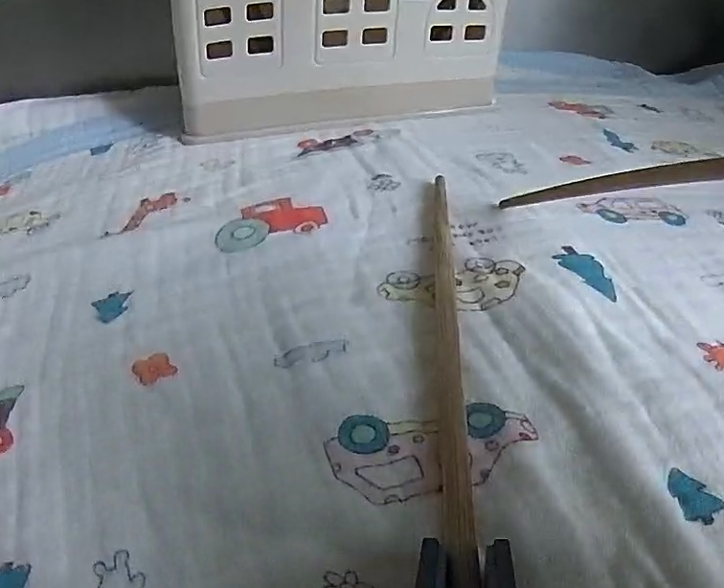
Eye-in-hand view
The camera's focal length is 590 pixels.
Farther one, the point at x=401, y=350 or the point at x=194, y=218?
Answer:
the point at x=194, y=218
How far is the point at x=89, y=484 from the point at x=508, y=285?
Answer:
145 mm
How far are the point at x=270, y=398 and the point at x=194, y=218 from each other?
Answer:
115 mm
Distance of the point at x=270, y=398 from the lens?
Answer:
161 mm
